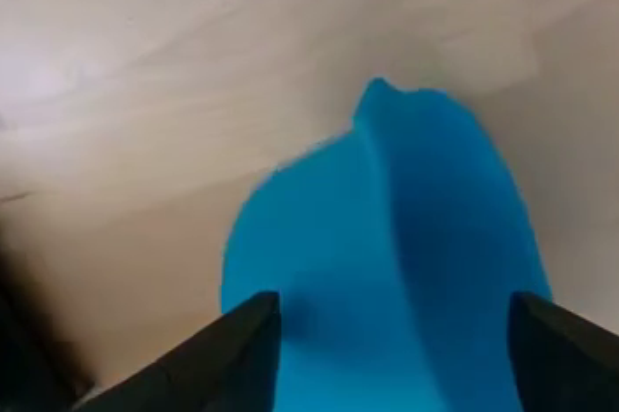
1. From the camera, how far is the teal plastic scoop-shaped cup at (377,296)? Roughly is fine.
Approximately 0.11 meters.
